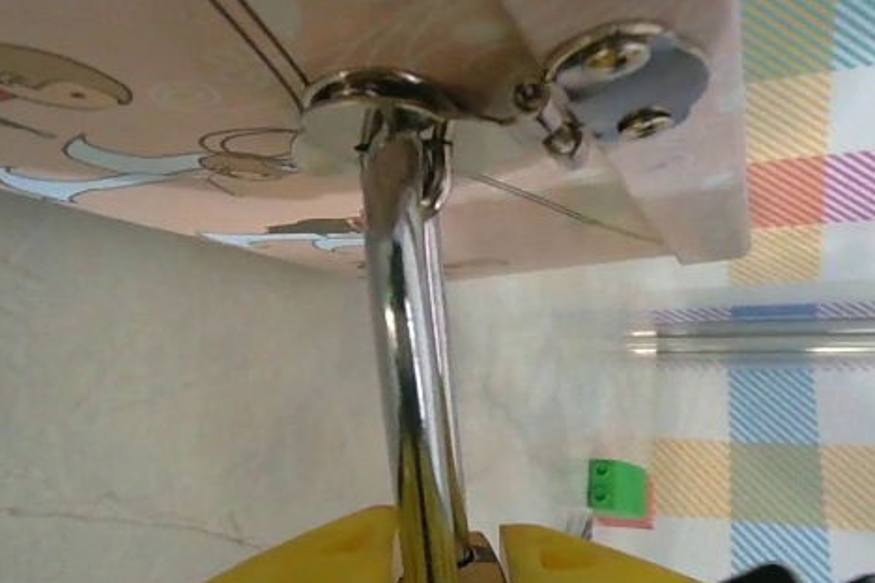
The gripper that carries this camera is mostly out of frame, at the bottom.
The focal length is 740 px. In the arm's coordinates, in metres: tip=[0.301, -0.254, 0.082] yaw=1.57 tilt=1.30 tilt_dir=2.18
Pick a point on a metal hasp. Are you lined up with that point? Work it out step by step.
Metal hasp: pixel (408, 92)
Spot straight below the gripper: (69, 526)
Offset right in the image ≈ -0.034 m, ignoring height (the point only appears right of the landing spot because of the viewpoint)
Offset up in the image ≈ 0.048 m
Image right, in the arm's axes = (cos(yaw), sin(yaw)) = (cos(1.57), sin(1.57)) = (0.001, 1.000)
Image up, in the arm's axes = (-sin(yaw), cos(yaw)) = (-1.000, 0.001)
Move = offset right × image right + offset up × image up = -0.034 × (0.001, 1.000) + 0.048 × (-1.000, 0.001) = (-0.048, -0.034) m
Target = tip + move = (0.301, -0.254) + (-0.048, -0.034) = (0.253, -0.288) m
Length of the move = √((-0.048)² + (-0.034)²) = 0.059 m
Lined up (within 0.02 m)? 0.059 ≥ 0.02, so no
